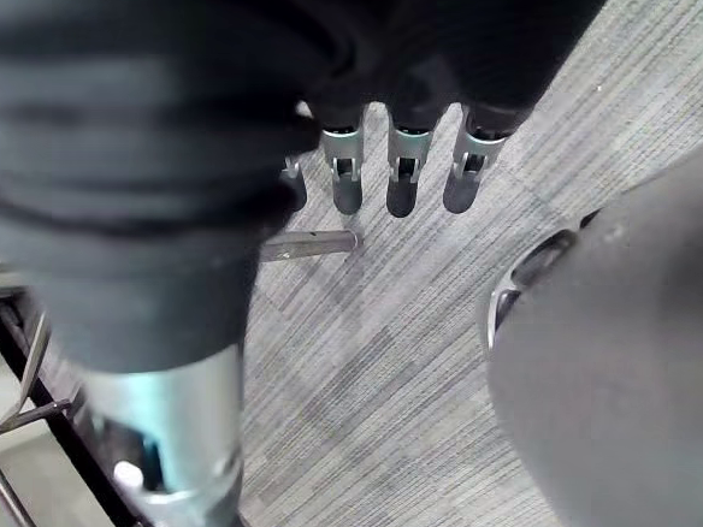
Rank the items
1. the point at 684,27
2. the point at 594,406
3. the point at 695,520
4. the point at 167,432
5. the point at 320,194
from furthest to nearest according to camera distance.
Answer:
the point at 320,194, the point at 684,27, the point at 594,406, the point at 695,520, the point at 167,432

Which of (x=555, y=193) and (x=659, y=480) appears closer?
(x=659, y=480)

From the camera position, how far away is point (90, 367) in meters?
0.064

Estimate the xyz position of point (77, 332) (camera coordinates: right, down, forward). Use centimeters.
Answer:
(-4.6, 1.2, 6.0)

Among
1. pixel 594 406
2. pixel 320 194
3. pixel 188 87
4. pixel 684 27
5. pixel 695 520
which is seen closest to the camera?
pixel 188 87

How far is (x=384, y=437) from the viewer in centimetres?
67.9

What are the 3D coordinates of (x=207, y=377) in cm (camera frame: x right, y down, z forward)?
(-2.8, 2.2, 7.0)

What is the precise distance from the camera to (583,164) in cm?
49.6

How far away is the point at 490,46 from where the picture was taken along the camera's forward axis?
0.068 meters

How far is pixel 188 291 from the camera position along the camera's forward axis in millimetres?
60

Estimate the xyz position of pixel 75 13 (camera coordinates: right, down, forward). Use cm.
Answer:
(-2.9, -2.6, 3.9)

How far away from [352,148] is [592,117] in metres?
0.496

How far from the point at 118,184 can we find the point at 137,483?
0.063m

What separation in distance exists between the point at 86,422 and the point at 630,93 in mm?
1503

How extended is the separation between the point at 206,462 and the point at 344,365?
0.642 metres

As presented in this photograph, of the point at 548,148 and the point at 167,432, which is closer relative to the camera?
the point at 167,432

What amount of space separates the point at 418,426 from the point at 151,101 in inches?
26.93

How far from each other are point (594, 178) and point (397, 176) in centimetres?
45.5

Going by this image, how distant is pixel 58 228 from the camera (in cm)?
5.1

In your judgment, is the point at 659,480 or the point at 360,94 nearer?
the point at 360,94

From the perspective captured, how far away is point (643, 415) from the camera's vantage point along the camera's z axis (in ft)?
0.446

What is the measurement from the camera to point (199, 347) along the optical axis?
2.61 inches

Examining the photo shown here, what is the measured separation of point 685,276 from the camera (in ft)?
0.449
